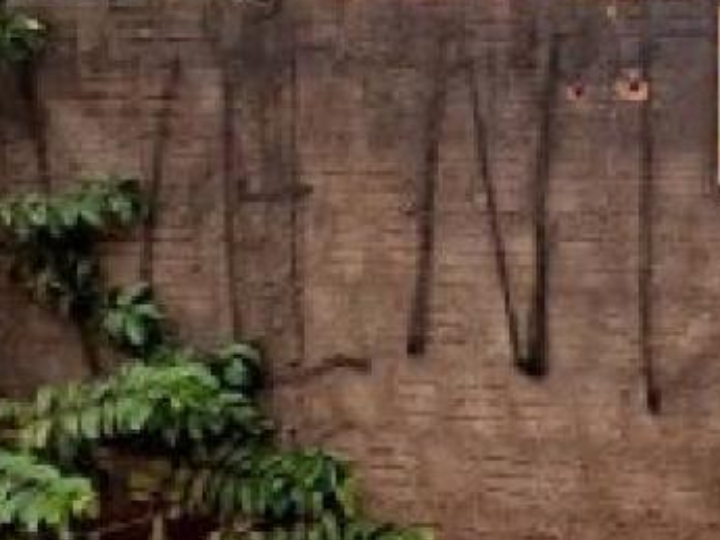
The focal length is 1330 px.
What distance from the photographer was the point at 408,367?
3.68 metres

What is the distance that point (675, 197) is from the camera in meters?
3.30

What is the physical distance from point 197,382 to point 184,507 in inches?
19.5

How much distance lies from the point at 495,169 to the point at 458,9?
0.42 meters

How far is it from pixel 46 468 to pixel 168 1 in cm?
134

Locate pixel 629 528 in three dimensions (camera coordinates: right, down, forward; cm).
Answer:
(71, 68, 343)

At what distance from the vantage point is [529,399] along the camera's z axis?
3.53 meters

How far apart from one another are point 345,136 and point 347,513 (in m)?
1.02

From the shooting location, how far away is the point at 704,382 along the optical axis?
3300mm

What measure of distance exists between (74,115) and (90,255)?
39 cm

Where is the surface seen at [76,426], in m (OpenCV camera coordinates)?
(-0.65, 0.39, 3.50)

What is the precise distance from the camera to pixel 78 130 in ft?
13.3

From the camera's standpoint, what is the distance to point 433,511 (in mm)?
3691

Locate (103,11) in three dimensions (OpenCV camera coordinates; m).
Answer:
(-0.65, -0.70, 3.98)

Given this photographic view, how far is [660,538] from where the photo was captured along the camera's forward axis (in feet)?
11.1

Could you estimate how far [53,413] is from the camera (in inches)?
141

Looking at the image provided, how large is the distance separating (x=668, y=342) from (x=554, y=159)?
0.56m

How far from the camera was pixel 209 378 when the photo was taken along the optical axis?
3571mm
